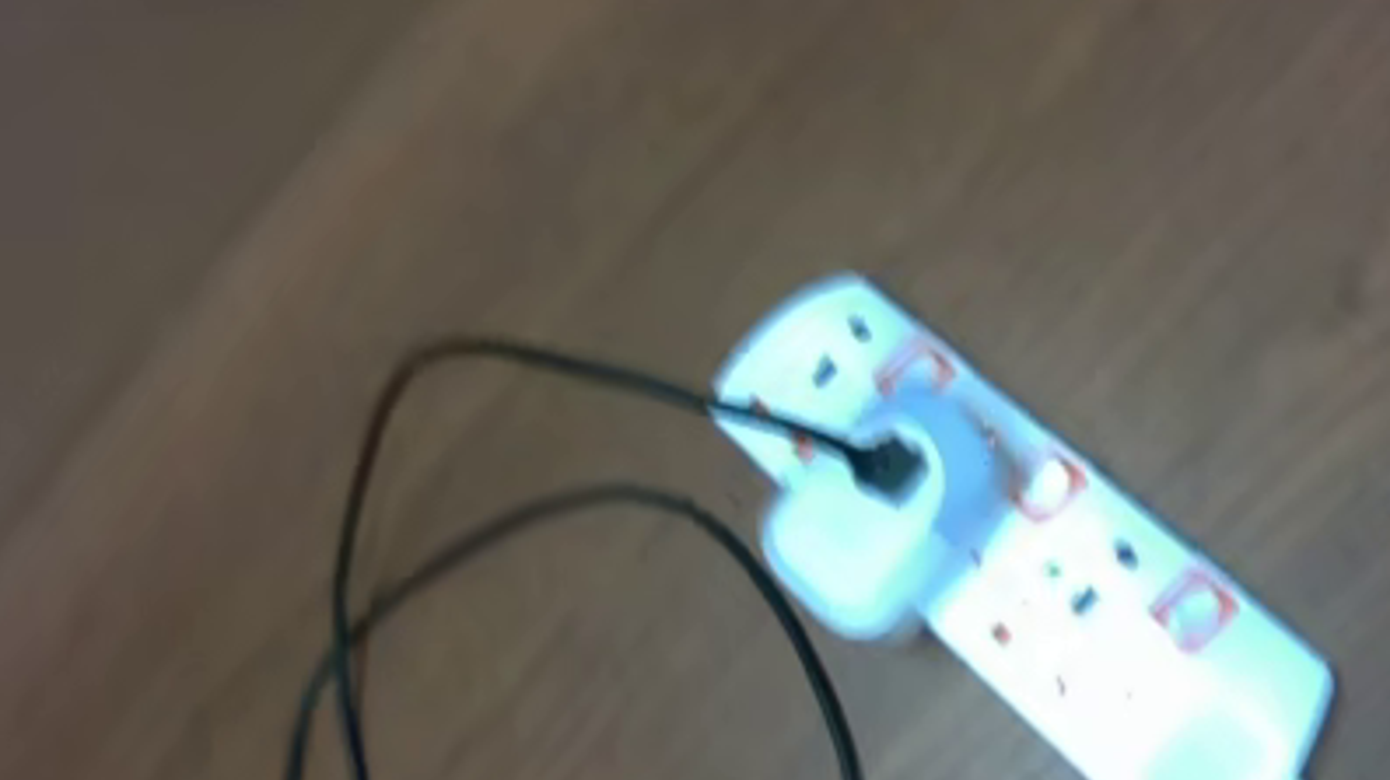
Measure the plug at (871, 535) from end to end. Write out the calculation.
True size ~ 6.9 cm
Edge pixels: (806, 607), (976, 422)
Size in pixels = sqrt((976 - 806)**2 + (607 - 422)**2) = 251 px
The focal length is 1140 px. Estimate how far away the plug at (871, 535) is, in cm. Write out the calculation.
Depth = focal length * true size / size in pixels = 1140 * 6.9 / 251 = 31.3 cm
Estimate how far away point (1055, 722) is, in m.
0.314
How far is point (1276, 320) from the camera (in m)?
0.335
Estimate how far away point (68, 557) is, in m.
0.506
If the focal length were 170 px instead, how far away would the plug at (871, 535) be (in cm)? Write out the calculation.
Depth = focal length * true size / size in pixels = 170 * 6.9 / 251 = 4.7 cm
